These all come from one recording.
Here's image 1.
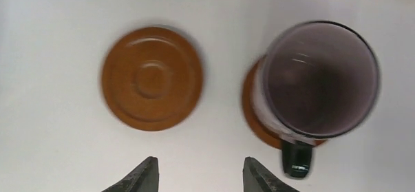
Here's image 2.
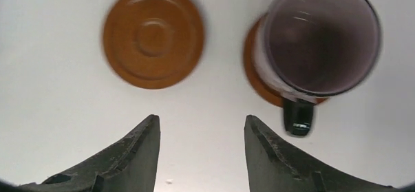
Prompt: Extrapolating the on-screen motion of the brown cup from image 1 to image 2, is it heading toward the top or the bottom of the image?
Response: the top

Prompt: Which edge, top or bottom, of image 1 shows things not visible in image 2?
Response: top

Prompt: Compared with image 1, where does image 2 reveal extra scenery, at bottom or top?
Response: bottom

